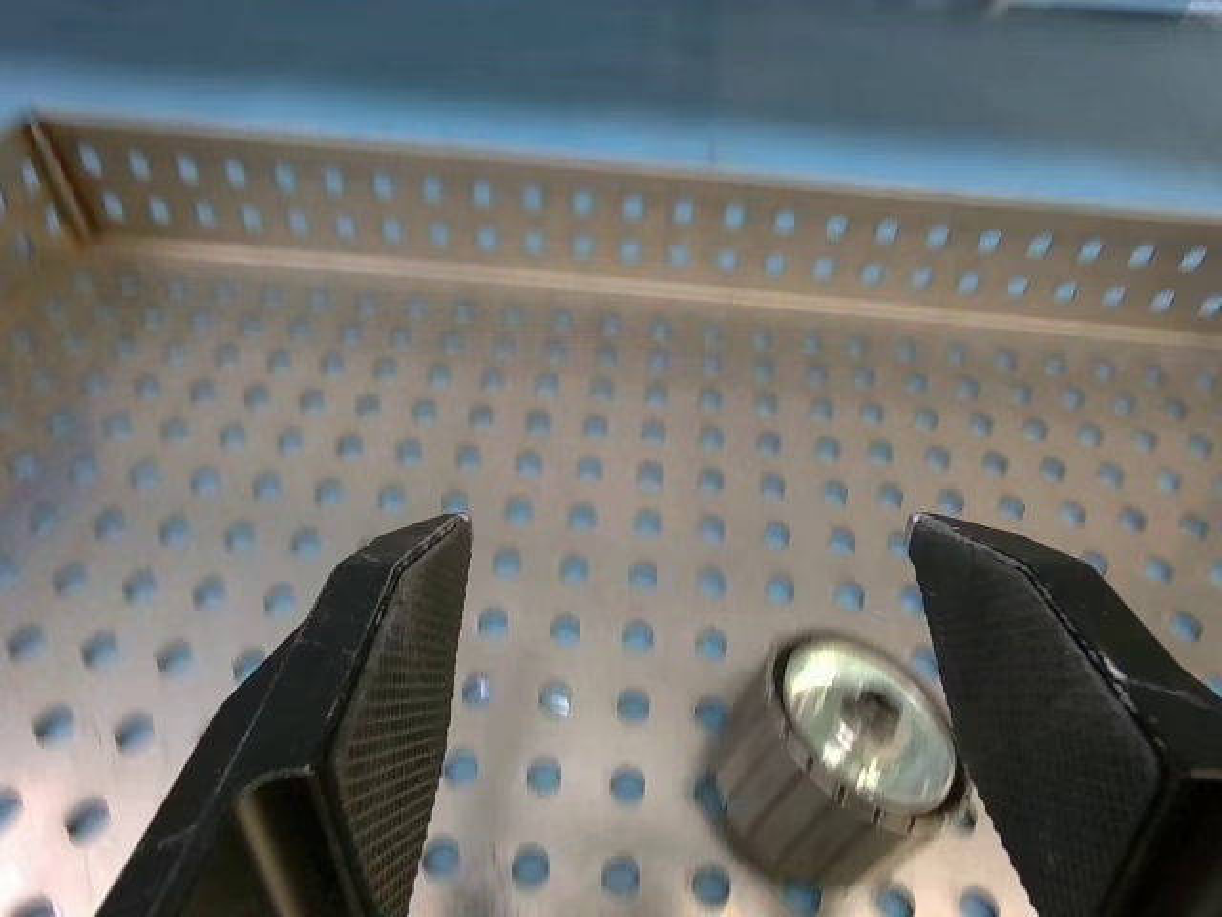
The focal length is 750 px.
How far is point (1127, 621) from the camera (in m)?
0.069
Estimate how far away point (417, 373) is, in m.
0.211
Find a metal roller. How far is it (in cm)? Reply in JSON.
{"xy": [837, 772], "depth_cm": 11.4}
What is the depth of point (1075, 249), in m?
0.228
